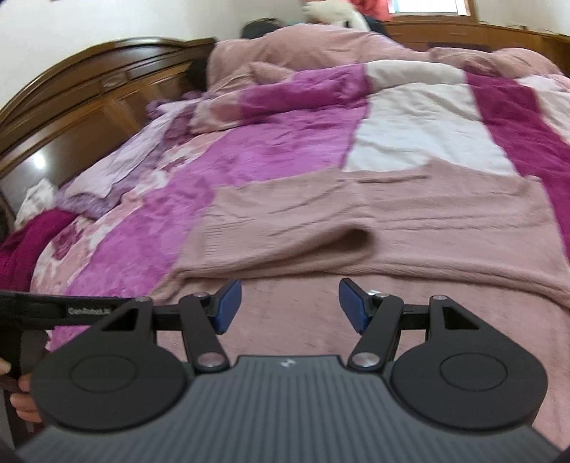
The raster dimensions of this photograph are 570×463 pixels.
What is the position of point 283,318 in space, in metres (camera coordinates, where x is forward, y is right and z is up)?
(0.214, -0.005, -0.084)

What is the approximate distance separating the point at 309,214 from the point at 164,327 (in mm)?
226

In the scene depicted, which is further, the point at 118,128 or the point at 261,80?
the point at 118,128

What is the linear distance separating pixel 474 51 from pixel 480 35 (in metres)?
1.653

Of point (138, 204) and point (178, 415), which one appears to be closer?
point (178, 415)

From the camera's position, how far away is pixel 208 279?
0.888ft

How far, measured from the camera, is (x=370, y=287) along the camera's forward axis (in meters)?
0.210

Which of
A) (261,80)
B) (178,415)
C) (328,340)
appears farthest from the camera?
(261,80)

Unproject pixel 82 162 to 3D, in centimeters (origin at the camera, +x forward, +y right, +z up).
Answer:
(85.4, -87.5, 24.2)

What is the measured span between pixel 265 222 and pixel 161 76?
1522mm

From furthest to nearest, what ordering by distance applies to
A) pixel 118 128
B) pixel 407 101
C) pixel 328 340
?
pixel 118 128 > pixel 407 101 > pixel 328 340

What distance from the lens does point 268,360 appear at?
0.056 m

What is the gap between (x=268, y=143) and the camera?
59.0 centimetres

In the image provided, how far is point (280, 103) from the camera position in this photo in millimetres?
691

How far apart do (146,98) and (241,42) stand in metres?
0.586

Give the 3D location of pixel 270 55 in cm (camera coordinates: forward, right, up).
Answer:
(100.4, -8.3, 72.0)

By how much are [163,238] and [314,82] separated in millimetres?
606

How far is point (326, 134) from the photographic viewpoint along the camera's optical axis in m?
0.544

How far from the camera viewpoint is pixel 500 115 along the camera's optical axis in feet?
1.330

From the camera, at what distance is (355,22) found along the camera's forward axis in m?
1.669

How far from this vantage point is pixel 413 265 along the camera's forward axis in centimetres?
20.6

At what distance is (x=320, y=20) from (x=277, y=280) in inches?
98.21

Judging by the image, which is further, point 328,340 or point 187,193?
point 187,193
